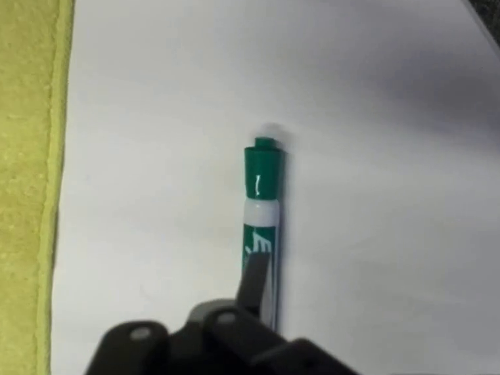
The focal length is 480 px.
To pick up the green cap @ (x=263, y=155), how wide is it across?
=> 0.017 m
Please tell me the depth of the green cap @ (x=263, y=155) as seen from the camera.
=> 0.227 m
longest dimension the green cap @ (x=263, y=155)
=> 0.030 m
